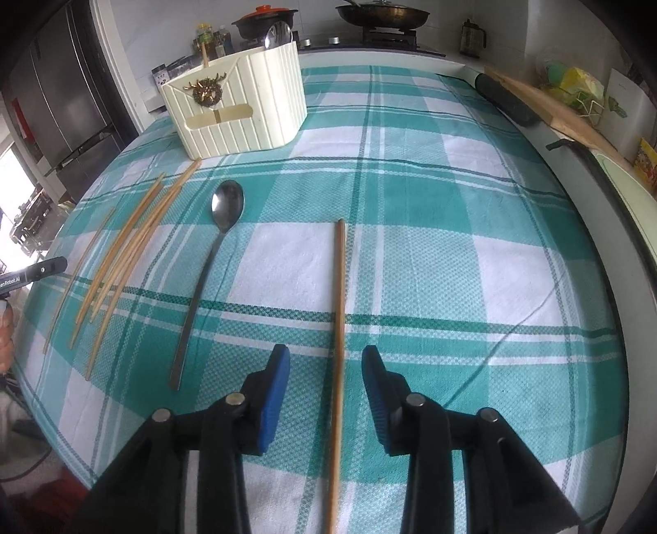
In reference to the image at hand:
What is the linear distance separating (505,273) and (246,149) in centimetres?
30.3

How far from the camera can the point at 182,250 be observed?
20.0 cm

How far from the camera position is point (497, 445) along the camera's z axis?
5.1 cm

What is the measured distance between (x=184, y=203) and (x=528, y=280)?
1.098 ft

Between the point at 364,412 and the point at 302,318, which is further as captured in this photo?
the point at 302,318

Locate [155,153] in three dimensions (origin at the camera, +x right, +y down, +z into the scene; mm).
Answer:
(-312, -242, 342)

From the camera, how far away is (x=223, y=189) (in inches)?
7.82

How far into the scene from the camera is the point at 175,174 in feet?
0.910

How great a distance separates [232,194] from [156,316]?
12.1 cm

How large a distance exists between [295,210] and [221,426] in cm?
17.9

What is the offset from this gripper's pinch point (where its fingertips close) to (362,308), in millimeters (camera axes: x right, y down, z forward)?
(23, -21, 27)

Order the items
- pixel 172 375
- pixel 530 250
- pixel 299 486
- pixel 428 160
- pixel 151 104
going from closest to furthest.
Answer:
pixel 299 486
pixel 172 375
pixel 530 250
pixel 428 160
pixel 151 104

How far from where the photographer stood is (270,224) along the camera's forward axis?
0.202 metres

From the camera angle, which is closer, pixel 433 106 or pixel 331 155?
pixel 331 155

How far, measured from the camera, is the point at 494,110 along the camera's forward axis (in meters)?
0.324

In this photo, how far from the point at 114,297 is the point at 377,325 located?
23.2 cm

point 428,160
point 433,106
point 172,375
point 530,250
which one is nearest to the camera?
point 172,375

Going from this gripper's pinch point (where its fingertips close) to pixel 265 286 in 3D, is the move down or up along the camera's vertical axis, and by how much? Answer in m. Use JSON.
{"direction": "up", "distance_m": 0.035}

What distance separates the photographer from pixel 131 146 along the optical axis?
42.1 cm

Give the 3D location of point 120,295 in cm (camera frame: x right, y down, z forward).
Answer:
(-19.4, 1.1, 18.2)

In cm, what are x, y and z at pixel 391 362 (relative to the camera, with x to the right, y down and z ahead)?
(3.8, 4.5, 13.7)

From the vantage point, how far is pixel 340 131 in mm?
275

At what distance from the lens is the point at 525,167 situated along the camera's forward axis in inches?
8.71

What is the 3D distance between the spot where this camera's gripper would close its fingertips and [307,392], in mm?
27

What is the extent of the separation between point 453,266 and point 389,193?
8.8cm

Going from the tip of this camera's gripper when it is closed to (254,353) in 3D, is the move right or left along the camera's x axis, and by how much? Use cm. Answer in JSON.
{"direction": "left", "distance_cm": 4.4}

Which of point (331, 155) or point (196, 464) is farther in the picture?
point (331, 155)
